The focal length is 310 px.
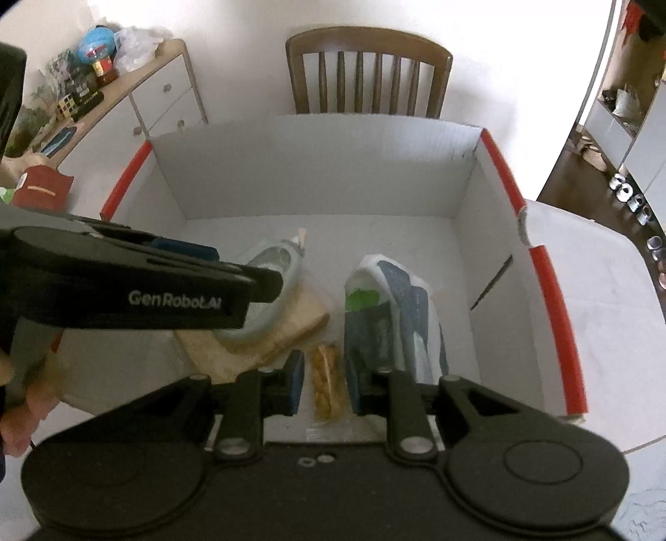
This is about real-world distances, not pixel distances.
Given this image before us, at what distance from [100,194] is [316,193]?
329 mm

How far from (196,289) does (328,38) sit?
0.862 m

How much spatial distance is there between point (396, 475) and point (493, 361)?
6.66 inches

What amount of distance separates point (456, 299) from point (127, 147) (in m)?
0.772

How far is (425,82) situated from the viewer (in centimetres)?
68.8

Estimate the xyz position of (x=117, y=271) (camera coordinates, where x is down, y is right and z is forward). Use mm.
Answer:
(-3, -54, 67)

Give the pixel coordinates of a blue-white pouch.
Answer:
(391,308)

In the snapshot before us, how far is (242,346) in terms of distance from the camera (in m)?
0.197

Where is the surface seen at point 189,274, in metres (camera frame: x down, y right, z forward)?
(-0.003, -0.040, 0.085)

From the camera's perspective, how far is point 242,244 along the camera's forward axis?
277mm

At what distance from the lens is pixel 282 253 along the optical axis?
0.220 m

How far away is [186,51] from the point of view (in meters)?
0.694

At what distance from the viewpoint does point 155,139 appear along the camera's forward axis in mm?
208

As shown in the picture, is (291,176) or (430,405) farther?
(291,176)

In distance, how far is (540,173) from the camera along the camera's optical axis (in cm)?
91.3

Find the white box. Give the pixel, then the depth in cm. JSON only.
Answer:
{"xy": [466, 199], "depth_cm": 24.3}

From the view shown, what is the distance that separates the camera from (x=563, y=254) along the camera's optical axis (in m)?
0.258

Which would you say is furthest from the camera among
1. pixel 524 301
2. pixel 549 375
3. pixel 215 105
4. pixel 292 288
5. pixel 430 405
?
pixel 215 105

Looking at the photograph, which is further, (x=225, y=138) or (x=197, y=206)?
(x=197, y=206)

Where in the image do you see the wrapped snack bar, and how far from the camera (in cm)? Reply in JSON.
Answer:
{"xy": [329, 383], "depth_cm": 19.2}
